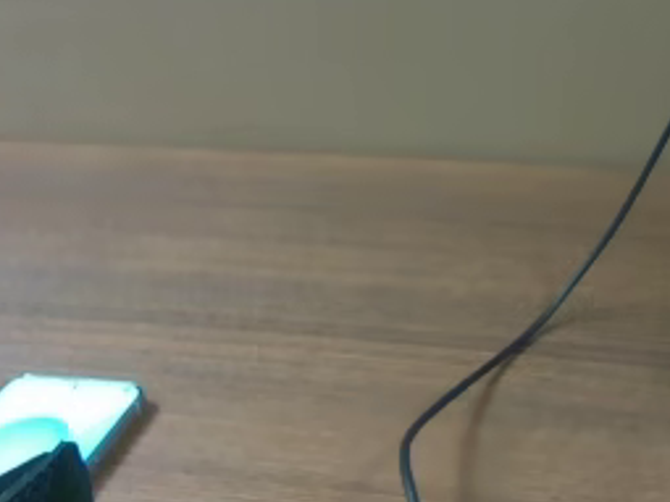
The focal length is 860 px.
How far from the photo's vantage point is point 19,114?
73.6 cm

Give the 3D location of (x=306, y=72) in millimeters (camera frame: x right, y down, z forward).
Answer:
(-20, -135, 649)

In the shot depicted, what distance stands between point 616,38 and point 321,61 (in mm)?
218

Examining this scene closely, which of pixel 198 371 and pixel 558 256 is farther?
pixel 558 256

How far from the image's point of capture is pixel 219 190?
24.70 inches

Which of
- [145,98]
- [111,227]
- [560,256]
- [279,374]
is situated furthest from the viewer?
[145,98]

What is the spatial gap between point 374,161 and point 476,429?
31.1cm

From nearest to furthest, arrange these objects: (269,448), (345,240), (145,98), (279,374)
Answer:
(269,448)
(279,374)
(345,240)
(145,98)

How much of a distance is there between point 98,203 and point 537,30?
0.328m

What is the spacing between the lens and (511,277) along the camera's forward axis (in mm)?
491

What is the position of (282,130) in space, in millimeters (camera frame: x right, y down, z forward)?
(-38, -95, 679)

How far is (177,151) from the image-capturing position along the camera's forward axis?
69.9cm

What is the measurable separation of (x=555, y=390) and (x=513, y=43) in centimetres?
29.1

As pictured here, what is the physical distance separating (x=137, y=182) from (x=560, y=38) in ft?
1.058

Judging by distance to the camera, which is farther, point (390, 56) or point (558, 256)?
point (390, 56)

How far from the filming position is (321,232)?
1.829ft

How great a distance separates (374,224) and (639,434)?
245 millimetres

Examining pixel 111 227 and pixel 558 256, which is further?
pixel 111 227

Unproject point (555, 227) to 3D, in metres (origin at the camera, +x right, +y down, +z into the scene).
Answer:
(0.143, -0.015, 0.537)

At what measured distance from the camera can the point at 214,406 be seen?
0.417 metres

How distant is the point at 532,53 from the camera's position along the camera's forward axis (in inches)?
23.33

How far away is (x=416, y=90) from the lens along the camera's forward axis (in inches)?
24.85

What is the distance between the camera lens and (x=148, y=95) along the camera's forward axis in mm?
696
